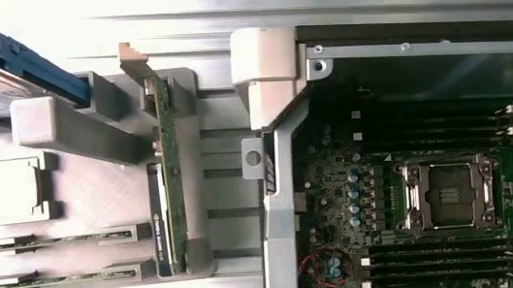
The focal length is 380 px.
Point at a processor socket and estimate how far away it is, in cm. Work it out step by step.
Position in the image: (449, 193)
Edge pixels: (404, 198), (492, 191)
Span in pixels = √((492 − 404)² + (198 − 191)²) = 88 px
Actual span ≈ 8.5 cm
Depth = focal length × actual span / span in pixels = 380 × 8.5 / 88 = 36.7 cm
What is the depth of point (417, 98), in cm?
36.2
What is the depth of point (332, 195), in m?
0.363
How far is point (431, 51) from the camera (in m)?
0.219
